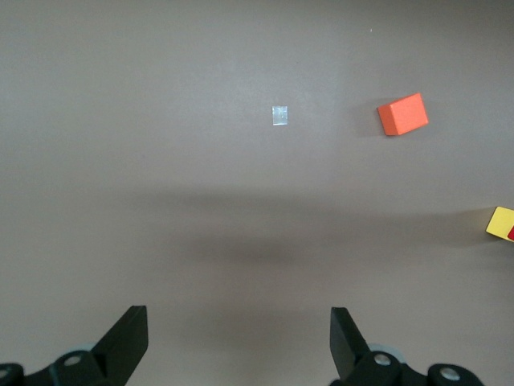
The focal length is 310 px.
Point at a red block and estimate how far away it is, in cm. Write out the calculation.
Location: (402, 116)
Edge pixels: (398, 99), (408, 131)
Size in pixels = √((408 − 398)² + (131 − 99)²) = 34 px
True size ≈ 5.0 cm
Depth = focal length × true size ÷ size in pixels = 310 × 5.0 ÷ 34 = 45.6 cm
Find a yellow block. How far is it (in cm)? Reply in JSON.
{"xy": [500, 225], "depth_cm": 53.6}
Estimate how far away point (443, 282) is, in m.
0.575
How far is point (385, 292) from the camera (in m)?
0.573
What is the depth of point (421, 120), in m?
0.474
